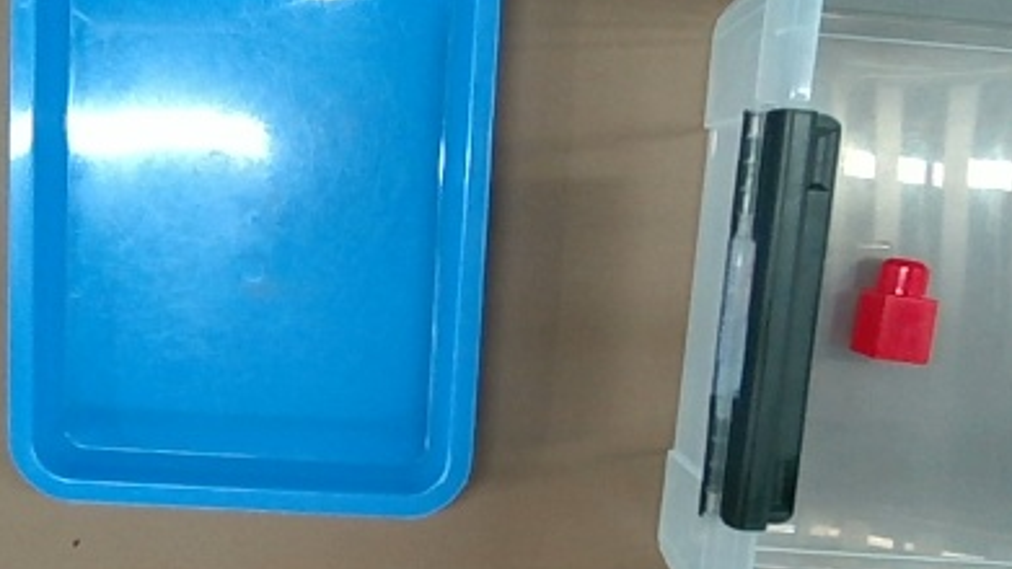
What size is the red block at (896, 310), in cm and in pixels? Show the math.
Physical span ≈ 5.8 cm
Opposite edges: (888, 361), (905, 259)
Span in the image = √((905 - 888)² + (361 - 259)²) = 103 px
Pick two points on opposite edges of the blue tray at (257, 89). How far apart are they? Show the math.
Physical span ≈ 26.3 cm
Opposite edges: (12, 196), (485, 219)
Span in the image = √((485 - 12)² + (219 - 196)²) = 474 px
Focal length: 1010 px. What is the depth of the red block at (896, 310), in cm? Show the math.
Depth = focal length × physical span / span in the image = 1010 × 5.8 / 103 = 56.9 cm
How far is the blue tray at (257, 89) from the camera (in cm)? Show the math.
Depth = focal length × physical span / span in the image = 1010 × 26.3 / 474 = 56.0 cm
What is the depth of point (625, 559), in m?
0.614
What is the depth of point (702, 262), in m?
0.580
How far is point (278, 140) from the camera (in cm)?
57.7
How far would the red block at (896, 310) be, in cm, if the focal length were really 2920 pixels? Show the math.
Depth = focal length × physical span / span in the image = 2920 × 5.8 / 103 = 164.4 cm
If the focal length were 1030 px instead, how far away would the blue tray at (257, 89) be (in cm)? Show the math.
Depth = focal length × physical span / span in the image = 1030 × 26.3 / 474 = 57.1 cm
